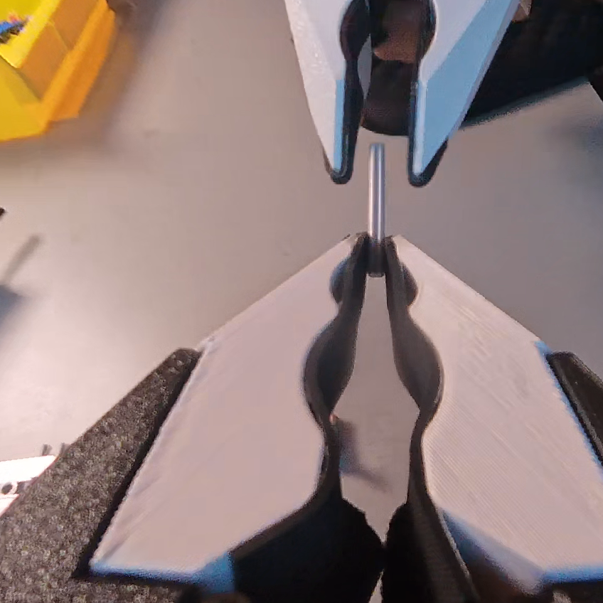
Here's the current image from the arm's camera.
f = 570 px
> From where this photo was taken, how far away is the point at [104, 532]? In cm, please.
7.2
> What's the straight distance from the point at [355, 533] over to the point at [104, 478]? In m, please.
0.145
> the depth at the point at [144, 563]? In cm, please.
6.8
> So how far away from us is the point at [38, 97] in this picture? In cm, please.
40.1
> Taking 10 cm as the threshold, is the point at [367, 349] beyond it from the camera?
Yes.
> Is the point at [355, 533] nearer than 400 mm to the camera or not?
Yes.
